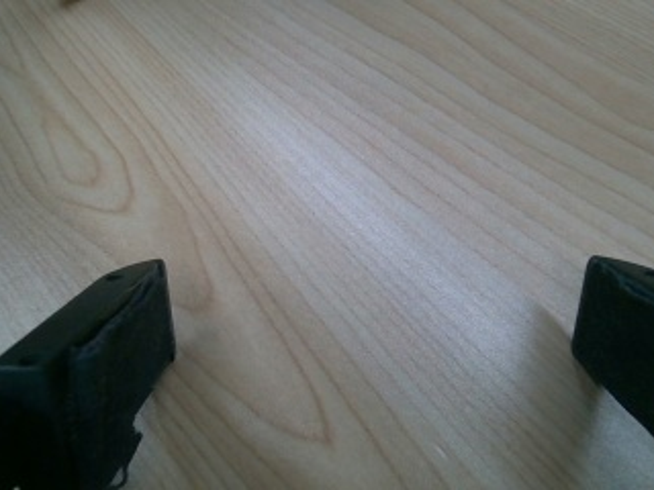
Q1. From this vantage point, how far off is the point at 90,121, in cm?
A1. approx. 12.9 centimeters

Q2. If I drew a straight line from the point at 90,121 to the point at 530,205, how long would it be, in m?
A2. approx. 0.125 meters

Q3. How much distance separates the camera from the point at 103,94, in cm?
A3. approx. 13.4 centimeters

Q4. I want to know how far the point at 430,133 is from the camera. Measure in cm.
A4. approx. 12.6 centimeters

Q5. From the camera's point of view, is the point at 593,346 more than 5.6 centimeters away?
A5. yep

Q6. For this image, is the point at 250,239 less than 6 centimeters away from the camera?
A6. nope

